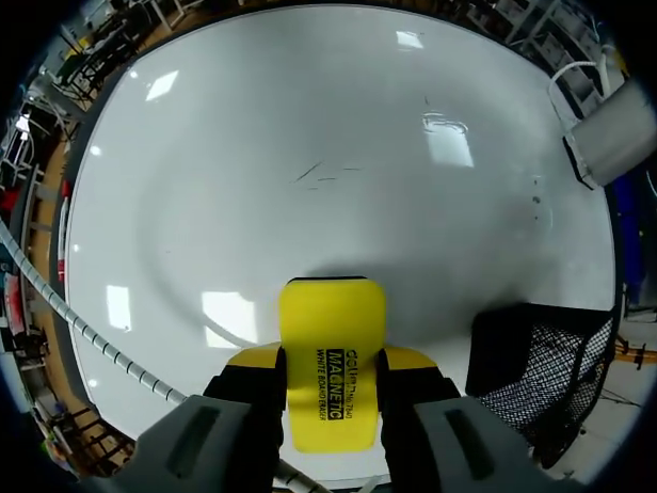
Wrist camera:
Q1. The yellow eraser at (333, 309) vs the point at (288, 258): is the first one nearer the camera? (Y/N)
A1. Y

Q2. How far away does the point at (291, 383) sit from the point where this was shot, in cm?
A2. About 9.1cm.

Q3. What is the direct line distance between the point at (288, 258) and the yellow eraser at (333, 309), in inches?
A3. Around 2.2in.

